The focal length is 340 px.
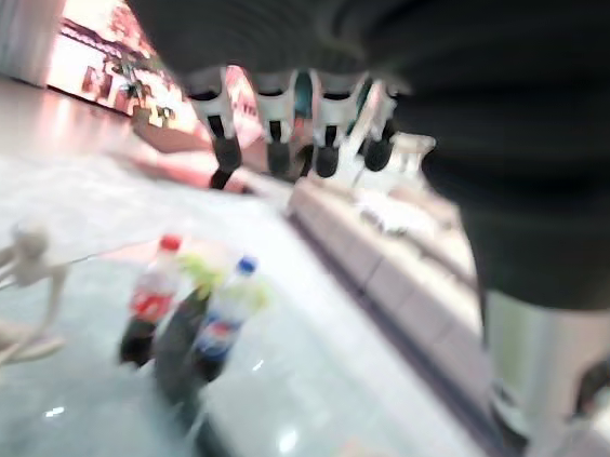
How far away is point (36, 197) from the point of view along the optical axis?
1.51 m

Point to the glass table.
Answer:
(79,417)

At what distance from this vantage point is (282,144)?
15.4cm

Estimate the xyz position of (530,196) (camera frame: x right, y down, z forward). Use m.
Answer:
(0.035, -0.005, 0.053)

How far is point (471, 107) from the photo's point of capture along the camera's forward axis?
51 mm

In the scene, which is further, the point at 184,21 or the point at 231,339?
the point at 231,339

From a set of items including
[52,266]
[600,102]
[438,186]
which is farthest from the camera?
[52,266]

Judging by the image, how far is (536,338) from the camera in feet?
0.27

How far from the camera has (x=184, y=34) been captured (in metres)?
0.07

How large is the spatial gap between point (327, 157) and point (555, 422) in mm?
128

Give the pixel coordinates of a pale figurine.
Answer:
(9, 297)

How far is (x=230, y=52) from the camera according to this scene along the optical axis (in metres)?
0.08

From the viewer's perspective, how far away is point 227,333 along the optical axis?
1.634 feet

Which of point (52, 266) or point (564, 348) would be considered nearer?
point (564, 348)

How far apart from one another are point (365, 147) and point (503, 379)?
105 mm

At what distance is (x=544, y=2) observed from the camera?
42 millimetres

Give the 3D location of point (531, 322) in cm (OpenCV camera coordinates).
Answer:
(5.3, 2.2, 7.9)

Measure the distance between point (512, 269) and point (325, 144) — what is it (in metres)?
0.10

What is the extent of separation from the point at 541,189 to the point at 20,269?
51.5 centimetres
